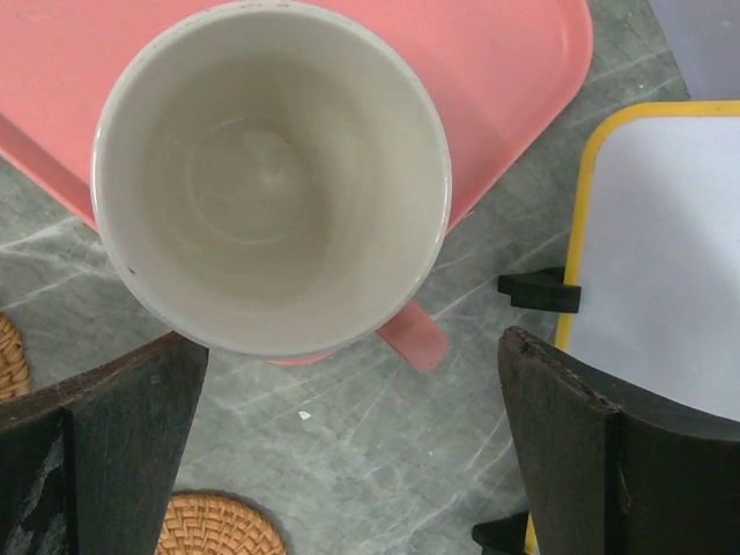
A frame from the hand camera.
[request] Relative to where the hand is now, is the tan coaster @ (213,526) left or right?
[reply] Left, I think.
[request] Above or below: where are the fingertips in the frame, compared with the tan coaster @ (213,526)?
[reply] The fingertips appear above the tan coaster @ (213,526) in the frame.
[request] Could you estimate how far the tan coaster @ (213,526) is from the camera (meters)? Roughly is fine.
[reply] The depth is 0.23 m.
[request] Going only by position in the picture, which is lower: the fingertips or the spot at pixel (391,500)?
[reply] The spot at pixel (391,500) is lower in the picture.
